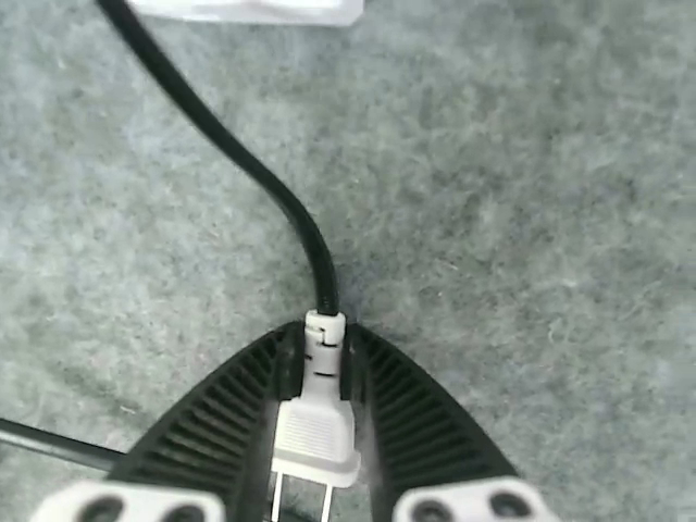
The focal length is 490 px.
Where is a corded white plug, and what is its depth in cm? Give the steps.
Location: (315, 429)
Opposite edges: (316, 311), (316, 482)
Apparent span = 482 − 311 = 171 px
Actual span ≈ 4.4 cm
Distance = focal length × actual span ÷ apparent span = 490 × 4.4 ÷ 171 = 12.6 cm
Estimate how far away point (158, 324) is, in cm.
11.9
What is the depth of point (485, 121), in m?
0.10
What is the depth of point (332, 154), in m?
0.11
